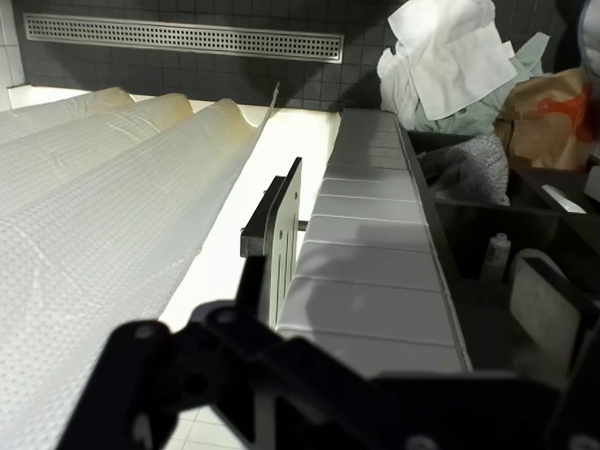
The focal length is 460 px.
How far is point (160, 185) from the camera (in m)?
0.734
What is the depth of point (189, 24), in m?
1.275
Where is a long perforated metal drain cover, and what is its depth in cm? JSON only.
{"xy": [48, 27], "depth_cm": 134.8}
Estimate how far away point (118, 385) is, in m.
0.090
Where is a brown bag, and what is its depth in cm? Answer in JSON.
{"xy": [542, 129], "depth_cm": 97.9}
